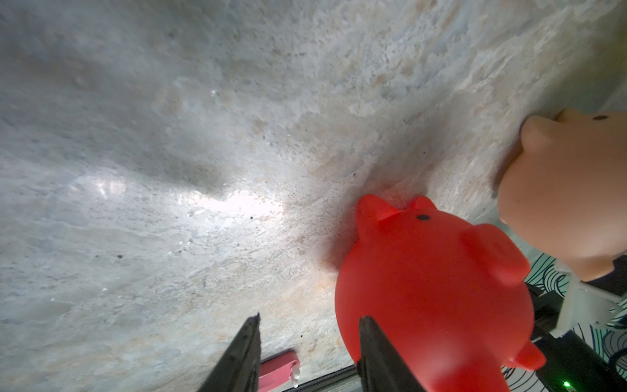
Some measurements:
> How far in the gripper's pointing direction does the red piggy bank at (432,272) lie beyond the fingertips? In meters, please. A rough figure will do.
0.02
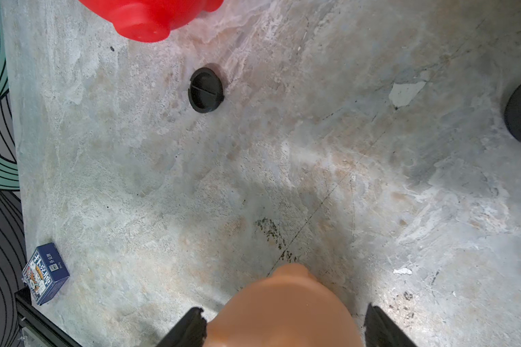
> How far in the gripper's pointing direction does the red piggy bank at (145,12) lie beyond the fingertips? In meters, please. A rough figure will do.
0.11
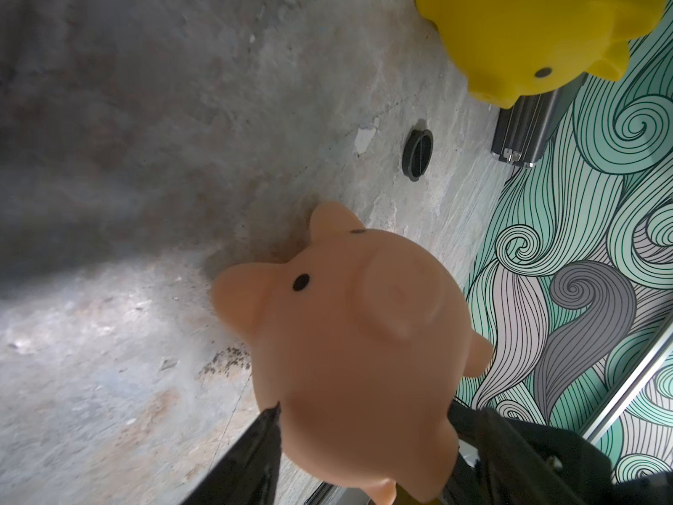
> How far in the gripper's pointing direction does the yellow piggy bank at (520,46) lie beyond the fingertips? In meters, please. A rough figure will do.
0.10
